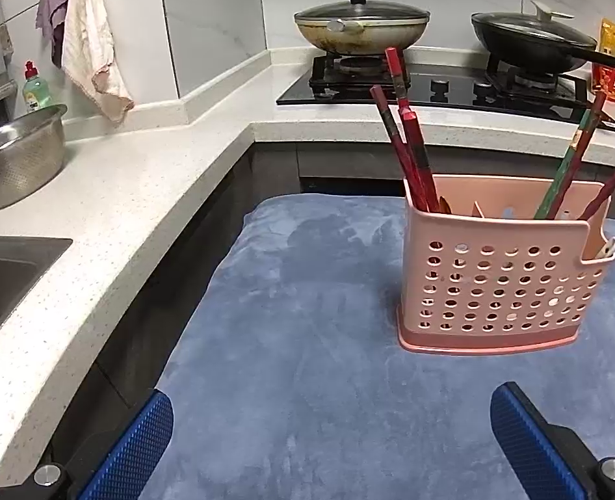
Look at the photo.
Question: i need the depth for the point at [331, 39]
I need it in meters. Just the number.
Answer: 0.787

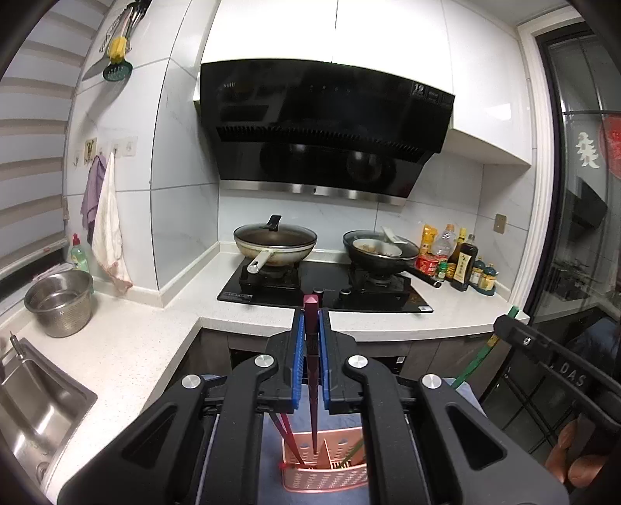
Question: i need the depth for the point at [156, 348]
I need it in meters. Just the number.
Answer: 0.461

